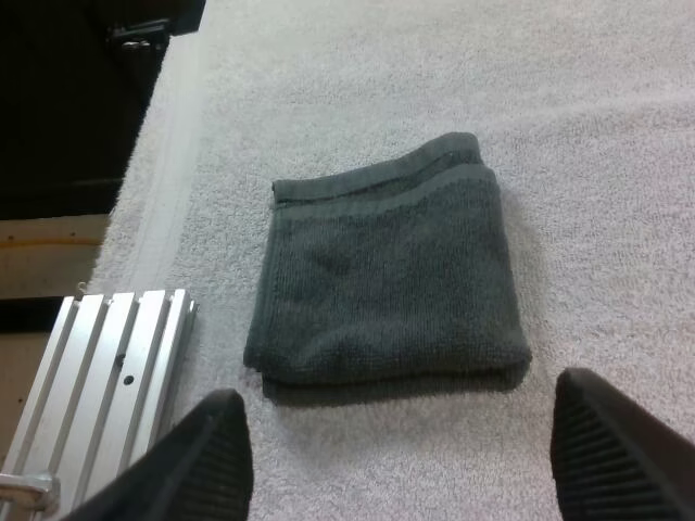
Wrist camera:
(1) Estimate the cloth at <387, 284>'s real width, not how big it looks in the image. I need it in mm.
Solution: 139
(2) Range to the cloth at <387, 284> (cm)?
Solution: 35.6
